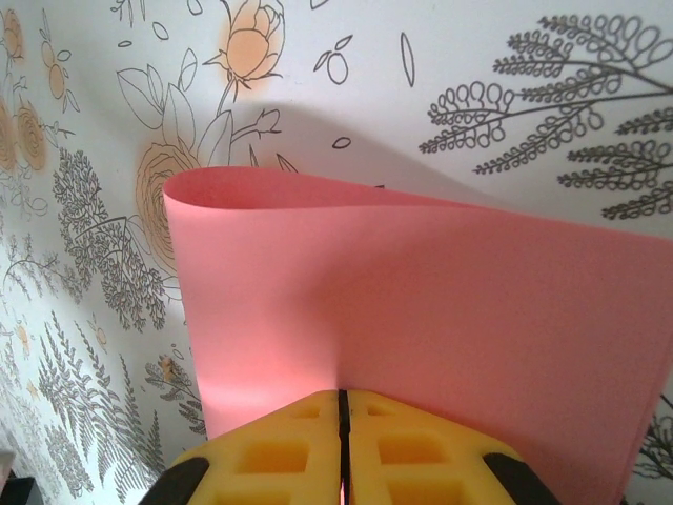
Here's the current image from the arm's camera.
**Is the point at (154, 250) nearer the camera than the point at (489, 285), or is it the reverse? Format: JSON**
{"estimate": "point at (489, 285)"}

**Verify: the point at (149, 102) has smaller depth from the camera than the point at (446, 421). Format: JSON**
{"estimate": false}

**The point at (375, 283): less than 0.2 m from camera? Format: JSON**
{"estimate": true}

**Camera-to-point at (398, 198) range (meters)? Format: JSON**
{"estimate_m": 0.074}

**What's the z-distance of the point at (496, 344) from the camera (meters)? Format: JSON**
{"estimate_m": 0.070}

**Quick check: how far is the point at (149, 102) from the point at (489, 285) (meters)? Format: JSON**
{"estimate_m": 0.104}

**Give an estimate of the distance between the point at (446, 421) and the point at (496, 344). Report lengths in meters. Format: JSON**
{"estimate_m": 0.017}

